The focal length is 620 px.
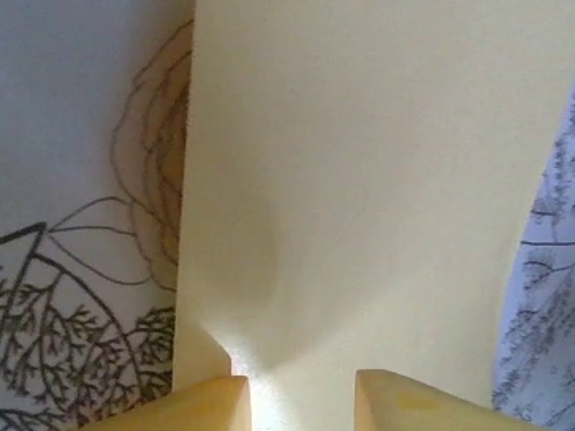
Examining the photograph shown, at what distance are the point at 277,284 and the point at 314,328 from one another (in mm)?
14

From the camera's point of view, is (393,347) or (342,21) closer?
(342,21)

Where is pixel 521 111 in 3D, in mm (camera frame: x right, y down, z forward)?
(52, -23, 135)

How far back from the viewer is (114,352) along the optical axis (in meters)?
0.08

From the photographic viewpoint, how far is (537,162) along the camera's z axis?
0.484 feet

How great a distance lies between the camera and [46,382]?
7.7 cm

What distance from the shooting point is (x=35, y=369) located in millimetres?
76

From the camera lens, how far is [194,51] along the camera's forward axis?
76 millimetres

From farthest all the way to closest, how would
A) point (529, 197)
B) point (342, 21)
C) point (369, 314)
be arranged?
point (529, 197), point (369, 314), point (342, 21)

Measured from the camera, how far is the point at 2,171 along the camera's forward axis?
0.07 metres

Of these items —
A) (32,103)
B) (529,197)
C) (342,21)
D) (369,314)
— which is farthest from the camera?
(529,197)

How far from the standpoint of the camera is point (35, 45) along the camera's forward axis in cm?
6.4

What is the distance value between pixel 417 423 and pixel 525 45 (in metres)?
0.09

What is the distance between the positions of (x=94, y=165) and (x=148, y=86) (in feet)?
0.04

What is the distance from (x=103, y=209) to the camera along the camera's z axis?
0.07m

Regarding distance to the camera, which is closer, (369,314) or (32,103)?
(32,103)

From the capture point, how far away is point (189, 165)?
0.266 ft

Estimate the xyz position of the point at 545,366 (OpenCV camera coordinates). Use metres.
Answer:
(0.080, 0.046, 0.192)

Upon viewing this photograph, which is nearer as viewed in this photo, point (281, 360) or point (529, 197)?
point (281, 360)

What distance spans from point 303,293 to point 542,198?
8.2cm

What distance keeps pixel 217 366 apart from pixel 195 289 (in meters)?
0.01

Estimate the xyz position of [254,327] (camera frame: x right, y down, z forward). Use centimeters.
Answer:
(-0.5, 1.7, 9.8)

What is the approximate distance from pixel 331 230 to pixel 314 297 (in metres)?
0.01
